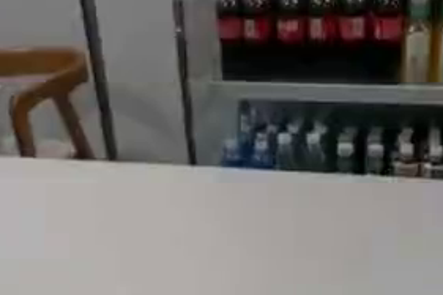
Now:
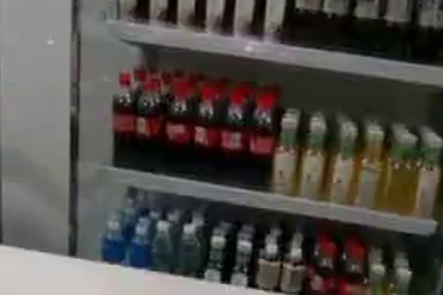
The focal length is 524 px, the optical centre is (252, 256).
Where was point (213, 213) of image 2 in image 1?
[336, 120]
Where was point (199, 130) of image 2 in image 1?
[314, 22]
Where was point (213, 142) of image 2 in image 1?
[331, 35]
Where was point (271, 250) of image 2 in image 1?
[407, 150]
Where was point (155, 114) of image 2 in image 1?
[262, 13]
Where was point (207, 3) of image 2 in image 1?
out of view
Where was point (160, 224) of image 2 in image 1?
[280, 137]
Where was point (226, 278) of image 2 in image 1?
hidden
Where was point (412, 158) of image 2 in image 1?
out of view
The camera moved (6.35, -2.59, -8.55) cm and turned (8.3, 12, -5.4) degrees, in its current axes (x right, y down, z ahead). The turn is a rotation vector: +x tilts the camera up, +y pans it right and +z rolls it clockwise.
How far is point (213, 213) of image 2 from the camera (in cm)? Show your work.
Same point in image 1: (336, 120)
Lens distortion: small
With the camera's turn undone = (336, 120) rotated by (-8.3, -12, 5.4) degrees = (233, 203)
Disparity in x = 233 - 213 = 20 px
Pixels from centre = 233 - 252 = -19 px
Depth = (focal length * move right - pixels from centre * move ahead) / disparity = (524 * 6.35 - (-19) * (-8.55)) / 20 = (3327.4 - 162.45) / 20 = 3164.95 / 20 = 158.2 cm
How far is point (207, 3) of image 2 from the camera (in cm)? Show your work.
Same point in image 1: out of view, so can't triangulate
Depth by eye: about 124.2 cm
